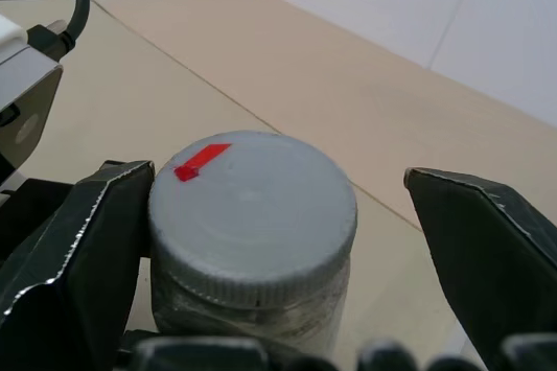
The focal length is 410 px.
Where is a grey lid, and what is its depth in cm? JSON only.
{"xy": [253, 211], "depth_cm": 7.9}
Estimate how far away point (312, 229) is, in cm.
8.3
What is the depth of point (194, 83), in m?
0.458
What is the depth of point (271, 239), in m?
0.077
